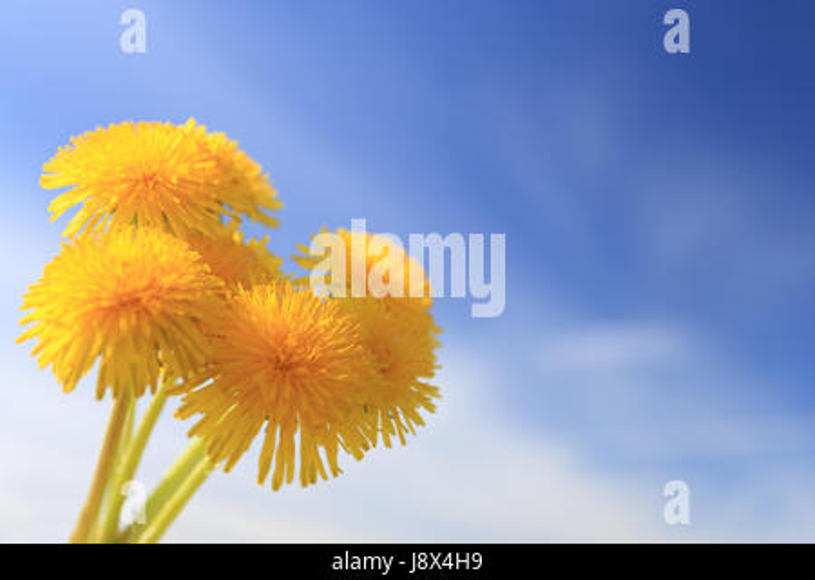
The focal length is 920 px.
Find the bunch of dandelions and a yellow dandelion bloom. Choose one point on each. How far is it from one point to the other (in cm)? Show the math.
Bunch of dandelions: at (210, 323), depth ≈ 17.5 cm
Yellow dandelion bloom: at (156, 180), depth ≈ 19.7 cm
Gap across the image ≈ 3.4 cm
Depth gap = 19.7 − 17.5 = 2.2 cm
Total distance = √(gap across the image² + depth gap²) = √(3.4² + 2.2²) = 4.0 cm
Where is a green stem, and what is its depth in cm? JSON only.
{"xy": [131, 464], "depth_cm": 19.3}
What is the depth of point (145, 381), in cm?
17.0
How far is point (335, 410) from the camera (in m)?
0.18
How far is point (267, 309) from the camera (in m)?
0.18
